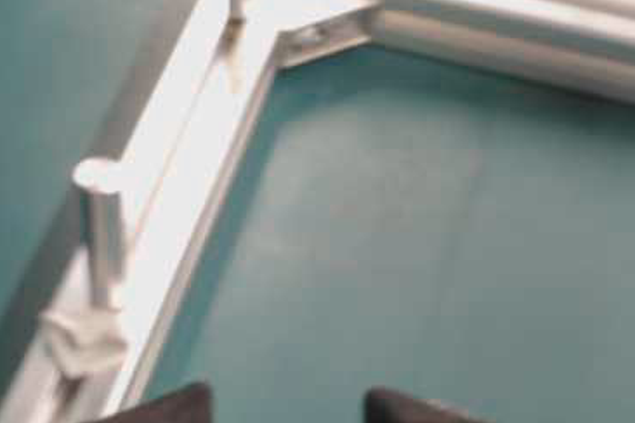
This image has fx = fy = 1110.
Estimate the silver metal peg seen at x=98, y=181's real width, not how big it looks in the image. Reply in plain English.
About 12 millimetres across.
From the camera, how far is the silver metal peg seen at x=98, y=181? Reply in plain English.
Depth: 289 millimetres.
